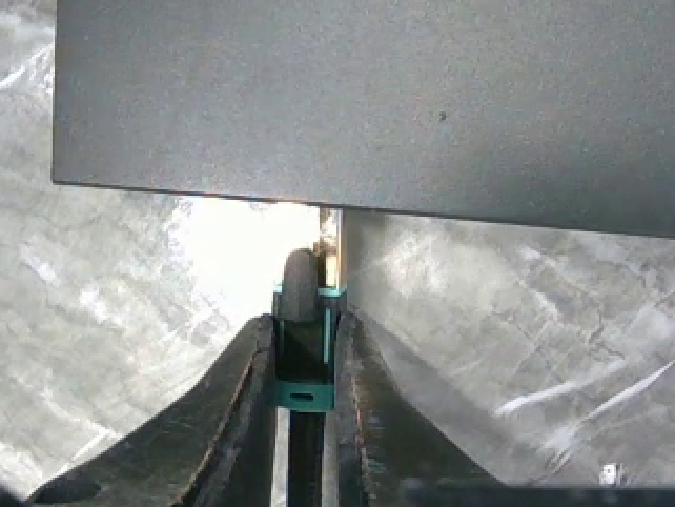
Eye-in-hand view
### I need to know: is the spot at (116, 224) nearer the camera than the spot at (608, 228) is? (yes/no)
No.

### I need to know: is the spot at (331, 463) nearer the camera than the spot at (673, 3) is? (yes/no)
No.

### I need to know: is the spot at (1, 352) nearer the camera than the spot at (673, 327) is? (yes/no)
No.

### How far back from the lens is the spot at (162, 266)?
The spot at (162, 266) lies at roughly 0.164 metres from the camera.

### How far off is the spot at (608, 228) from the spot at (331, 463)?
The distance separating the spot at (331, 463) and the spot at (608, 228) is roughly 0.070 metres.

### What distance is there between the spot at (1, 352) and the spot at (673, 327)?
The real-world distance between the spot at (1, 352) and the spot at (673, 327) is approximately 0.134 metres.

